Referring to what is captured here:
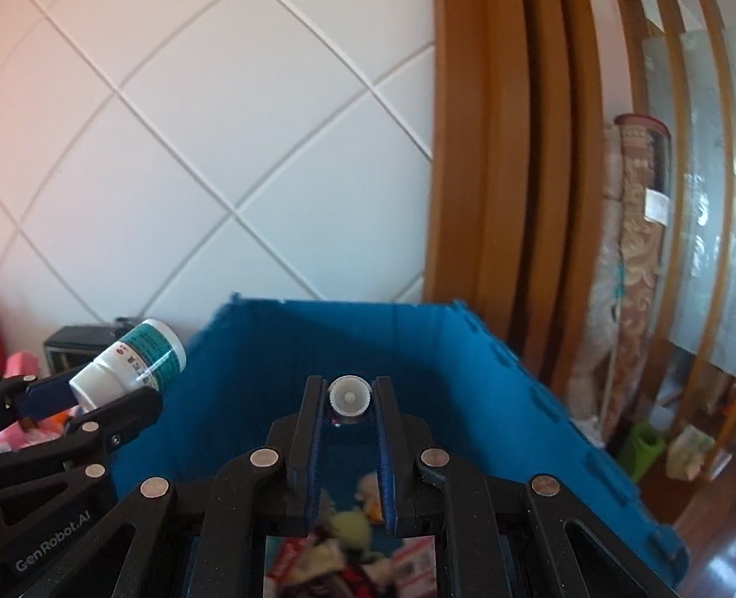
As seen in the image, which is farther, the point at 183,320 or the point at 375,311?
the point at 183,320

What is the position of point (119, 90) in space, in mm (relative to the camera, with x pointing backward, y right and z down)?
(-567, -550, -467)

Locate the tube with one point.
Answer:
(350, 397)

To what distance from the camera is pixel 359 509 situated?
0.51m

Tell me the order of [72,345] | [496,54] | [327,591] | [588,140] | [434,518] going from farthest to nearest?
[588,140]
[496,54]
[72,345]
[327,591]
[434,518]

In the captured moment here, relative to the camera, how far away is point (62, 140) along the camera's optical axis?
1.815 feet

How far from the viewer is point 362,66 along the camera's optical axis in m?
0.70

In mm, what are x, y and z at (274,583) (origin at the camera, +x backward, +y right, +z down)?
(-314, -103, 330)

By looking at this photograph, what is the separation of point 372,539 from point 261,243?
620mm

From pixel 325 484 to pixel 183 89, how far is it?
0.84m

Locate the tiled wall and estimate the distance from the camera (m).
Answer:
(179, 125), 0.640 m

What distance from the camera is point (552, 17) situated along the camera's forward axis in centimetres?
61.9

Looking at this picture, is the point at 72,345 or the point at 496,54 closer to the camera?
the point at 72,345

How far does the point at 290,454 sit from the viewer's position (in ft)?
0.26

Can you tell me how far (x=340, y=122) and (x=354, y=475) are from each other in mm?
719

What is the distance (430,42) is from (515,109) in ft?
0.91

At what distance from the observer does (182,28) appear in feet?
1.85

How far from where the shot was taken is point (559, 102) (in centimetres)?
69.1

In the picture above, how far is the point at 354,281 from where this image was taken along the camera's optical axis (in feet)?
2.78
